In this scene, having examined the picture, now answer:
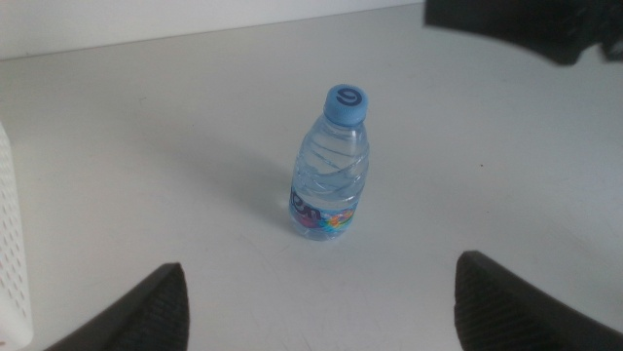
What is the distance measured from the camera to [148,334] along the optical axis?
0.093 m

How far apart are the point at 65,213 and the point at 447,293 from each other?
0.362 metres

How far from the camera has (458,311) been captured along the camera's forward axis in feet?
0.390

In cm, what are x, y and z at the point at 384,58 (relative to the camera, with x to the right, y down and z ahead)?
(10.8, -17.3, 64.8)

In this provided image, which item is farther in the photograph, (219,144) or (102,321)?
(219,144)

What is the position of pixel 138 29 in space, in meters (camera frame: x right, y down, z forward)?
(-0.229, -0.194, 0.589)

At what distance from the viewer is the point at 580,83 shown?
65.0cm

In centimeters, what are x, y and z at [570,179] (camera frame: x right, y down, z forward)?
(30.2, 0.5, 51.6)

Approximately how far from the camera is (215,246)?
0.410 metres

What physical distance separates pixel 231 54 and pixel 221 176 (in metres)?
0.228

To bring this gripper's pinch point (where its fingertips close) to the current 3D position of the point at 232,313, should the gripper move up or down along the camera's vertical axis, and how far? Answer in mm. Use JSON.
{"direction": "down", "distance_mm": 84}

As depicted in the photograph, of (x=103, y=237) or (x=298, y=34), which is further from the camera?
(x=298, y=34)

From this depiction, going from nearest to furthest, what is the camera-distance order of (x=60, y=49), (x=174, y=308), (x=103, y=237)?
(x=174, y=308), (x=103, y=237), (x=60, y=49)

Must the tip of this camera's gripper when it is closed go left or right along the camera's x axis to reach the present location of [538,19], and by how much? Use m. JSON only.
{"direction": "right", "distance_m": 0.093}

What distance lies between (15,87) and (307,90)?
350 mm

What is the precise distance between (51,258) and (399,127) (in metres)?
0.397

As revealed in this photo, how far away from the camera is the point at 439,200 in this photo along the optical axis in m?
0.476

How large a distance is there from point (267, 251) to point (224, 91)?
241mm

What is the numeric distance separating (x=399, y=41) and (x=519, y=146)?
0.249m

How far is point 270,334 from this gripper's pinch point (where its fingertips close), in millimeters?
264

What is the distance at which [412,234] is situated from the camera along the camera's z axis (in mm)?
443

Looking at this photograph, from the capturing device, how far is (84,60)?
1.868ft

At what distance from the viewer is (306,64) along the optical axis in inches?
24.33

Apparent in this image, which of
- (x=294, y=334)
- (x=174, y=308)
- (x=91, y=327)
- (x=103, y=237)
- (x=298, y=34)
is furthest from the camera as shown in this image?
(x=298, y=34)

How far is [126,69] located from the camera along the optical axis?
56.7 centimetres

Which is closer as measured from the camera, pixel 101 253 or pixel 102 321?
pixel 102 321

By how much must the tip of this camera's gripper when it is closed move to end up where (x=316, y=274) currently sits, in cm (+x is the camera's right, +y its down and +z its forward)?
(0.1, 5.9, 28.3)
